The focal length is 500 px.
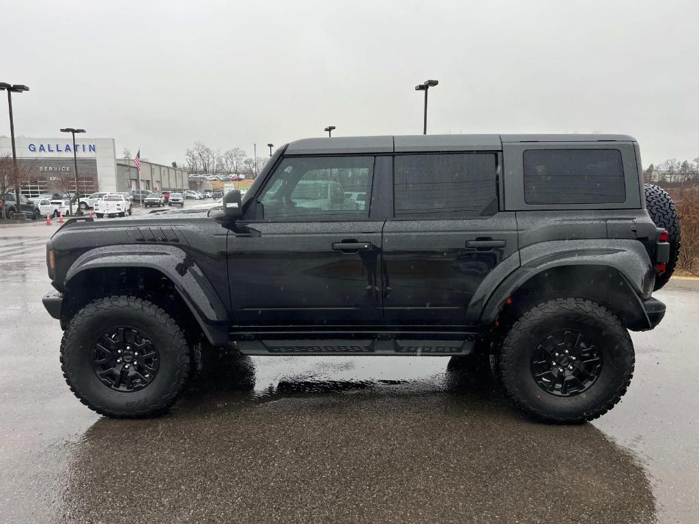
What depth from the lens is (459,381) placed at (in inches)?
170

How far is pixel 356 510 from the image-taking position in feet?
8.23

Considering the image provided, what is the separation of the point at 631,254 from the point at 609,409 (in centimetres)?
105

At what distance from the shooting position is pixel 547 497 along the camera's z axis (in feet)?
8.59

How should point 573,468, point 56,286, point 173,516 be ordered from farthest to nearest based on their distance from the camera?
point 56,286 > point 573,468 > point 173,516

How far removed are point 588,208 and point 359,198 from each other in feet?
5.17

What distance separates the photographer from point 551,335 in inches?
133

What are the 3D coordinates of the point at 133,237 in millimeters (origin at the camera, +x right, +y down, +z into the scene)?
(-1514, -170, 3516)

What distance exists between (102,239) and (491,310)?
2729mm

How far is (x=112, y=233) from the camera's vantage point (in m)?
3.53

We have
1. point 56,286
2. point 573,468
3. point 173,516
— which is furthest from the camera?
point 56,286

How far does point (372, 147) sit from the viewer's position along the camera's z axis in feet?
11.6

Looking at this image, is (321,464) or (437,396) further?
(437,396)

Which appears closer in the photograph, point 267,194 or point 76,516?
point 76,516

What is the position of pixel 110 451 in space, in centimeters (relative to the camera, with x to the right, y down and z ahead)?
(-147, 117, 310)

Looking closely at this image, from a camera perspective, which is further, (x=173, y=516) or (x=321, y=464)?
(x=321, y=464)

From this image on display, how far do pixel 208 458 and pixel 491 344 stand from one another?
2.05 metres

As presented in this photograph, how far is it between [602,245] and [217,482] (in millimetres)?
2805

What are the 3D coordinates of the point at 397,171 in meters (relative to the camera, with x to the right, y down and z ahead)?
(0.34, -0.64, 3.53)

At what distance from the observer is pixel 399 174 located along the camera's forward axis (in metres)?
3.53

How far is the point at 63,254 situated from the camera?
353cm

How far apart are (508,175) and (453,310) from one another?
101cm

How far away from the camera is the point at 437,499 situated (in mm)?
2600
